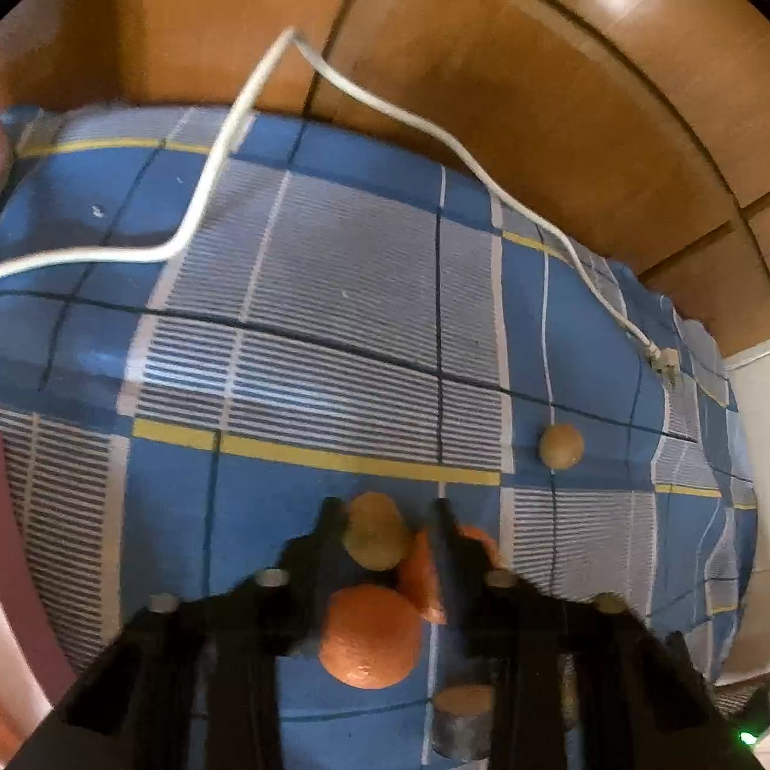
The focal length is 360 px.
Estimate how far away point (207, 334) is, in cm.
12.9
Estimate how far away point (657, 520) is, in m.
0.232
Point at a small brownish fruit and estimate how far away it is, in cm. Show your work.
Position in the image: (372, 533)
Edges: (353, 497), (394, 567)
Size in pixels = √((394 - 353)² + (567 - 497)²) = 81 px
Real size ≈ 2.9 cm
Distance = focal length × real size / size in pixels = 360 × 2.9 / 81 = 12.9 cm
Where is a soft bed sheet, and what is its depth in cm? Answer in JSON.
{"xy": [327, 331], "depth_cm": 15.2}
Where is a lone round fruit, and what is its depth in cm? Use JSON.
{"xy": [561, 446], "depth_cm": 17.4}
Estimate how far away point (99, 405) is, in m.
0.105
